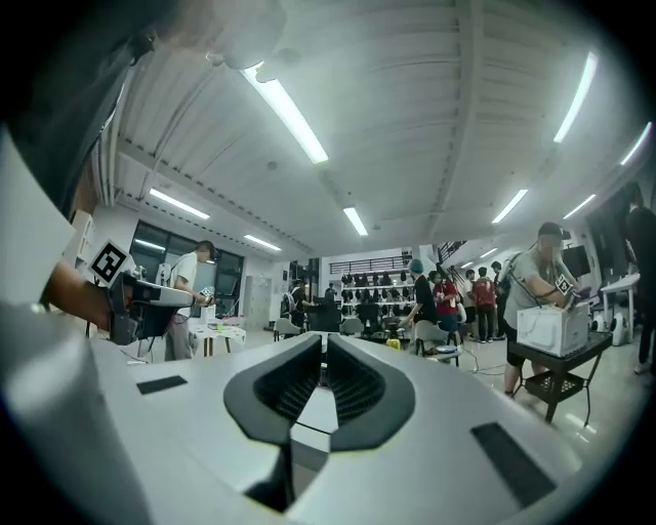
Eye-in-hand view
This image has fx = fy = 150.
the spot at [230, 283] further from lens than the spot at [354, 124]
Return a boolean.
true

Compute the depth of the spot at [316, 192] in camera coordinates. Report lengths in m.
2.60 m

how far between the spot at [230, 283] and the spot at [354, 124]
Report lengths in m.
5.30 m

What depth would a depth sensor at the camera report for the spot at [213, 179], in m?
2.05 m

Is the spot at [438, 205] nearer to the camera than the spot at [260, 312], or the other way round?
the spot at [438, 205]

How far from the camera would you say the spot at [337, 275] is, in m?
5.79 m

how far away is the spot at [260, 312] from the spot at [438, 205]
Report lengths in m.
5.78 m

The spot at [337, 275] is how far from the spot at [213, 179], in m?
4.75 m

